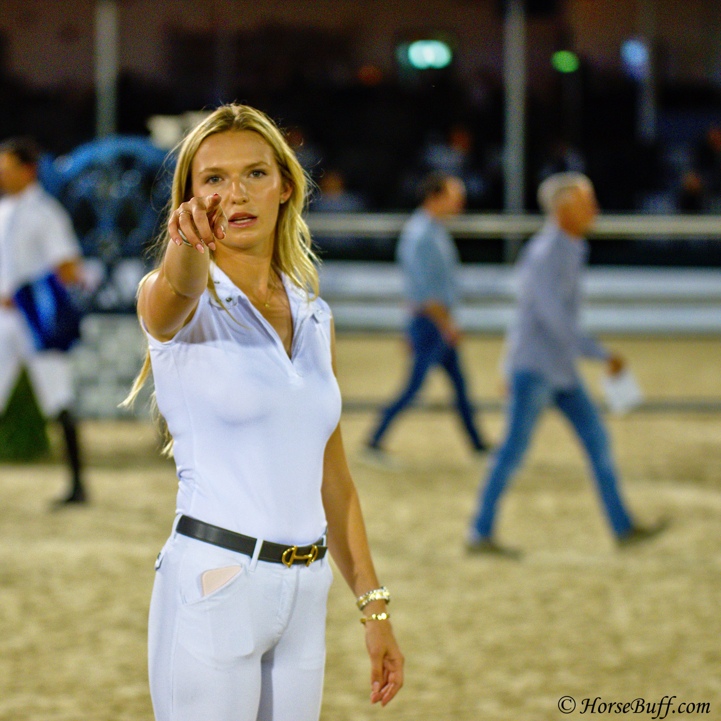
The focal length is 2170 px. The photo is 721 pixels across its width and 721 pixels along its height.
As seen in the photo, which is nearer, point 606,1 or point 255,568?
point 255,568

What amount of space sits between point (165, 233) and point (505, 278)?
93.0 feet

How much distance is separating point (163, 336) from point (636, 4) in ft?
149

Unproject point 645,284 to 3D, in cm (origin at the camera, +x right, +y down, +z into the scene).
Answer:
(452, -120, 3441)

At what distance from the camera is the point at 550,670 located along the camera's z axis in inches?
310

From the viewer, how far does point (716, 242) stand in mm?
37219

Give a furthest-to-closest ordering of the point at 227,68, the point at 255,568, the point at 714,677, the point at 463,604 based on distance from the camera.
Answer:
the point at 227,68
the point at 463,604
the point at 714,677
the point at 255,568

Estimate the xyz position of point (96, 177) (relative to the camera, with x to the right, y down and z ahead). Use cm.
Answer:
(-212, -147, 1742)

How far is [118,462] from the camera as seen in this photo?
15578 mm

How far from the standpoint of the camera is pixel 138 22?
134 feet

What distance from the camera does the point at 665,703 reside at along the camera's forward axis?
23.8 feet

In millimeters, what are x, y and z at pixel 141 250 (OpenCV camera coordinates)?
(-1759, -882, 17406)

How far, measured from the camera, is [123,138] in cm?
1753

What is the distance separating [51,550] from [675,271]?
84.7 ft

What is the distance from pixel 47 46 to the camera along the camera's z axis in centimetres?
4137

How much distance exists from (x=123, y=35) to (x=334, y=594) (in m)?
35.5

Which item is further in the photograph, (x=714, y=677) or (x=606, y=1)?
(x=606, y=1)

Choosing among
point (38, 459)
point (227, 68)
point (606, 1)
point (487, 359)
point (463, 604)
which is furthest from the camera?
point (227, 68)

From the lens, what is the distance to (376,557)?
10.9 meters

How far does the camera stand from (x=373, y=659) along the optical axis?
3984 millimetres

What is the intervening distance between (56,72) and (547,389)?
34.1 metres

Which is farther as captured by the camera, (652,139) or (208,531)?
(652,139)

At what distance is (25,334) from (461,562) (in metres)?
3.53
